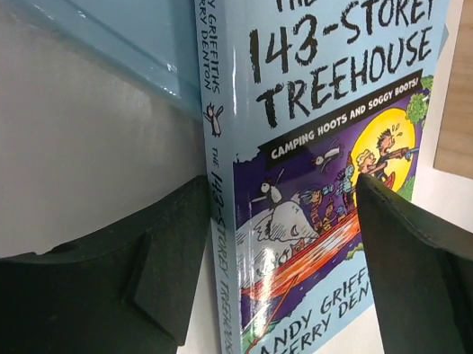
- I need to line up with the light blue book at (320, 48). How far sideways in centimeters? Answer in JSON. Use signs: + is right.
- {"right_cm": 1.4}
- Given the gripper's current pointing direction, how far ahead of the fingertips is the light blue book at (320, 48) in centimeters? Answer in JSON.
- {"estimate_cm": 3.0}
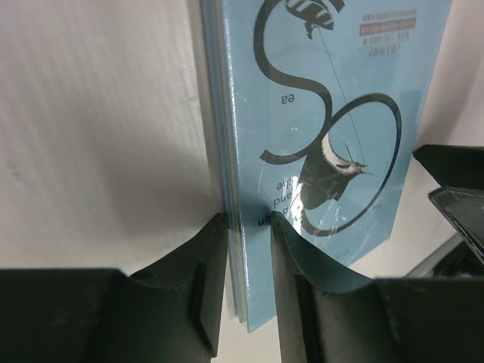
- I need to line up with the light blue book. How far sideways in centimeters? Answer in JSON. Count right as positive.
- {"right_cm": 3.3}
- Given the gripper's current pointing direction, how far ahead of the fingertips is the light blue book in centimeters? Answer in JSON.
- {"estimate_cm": 4.3}
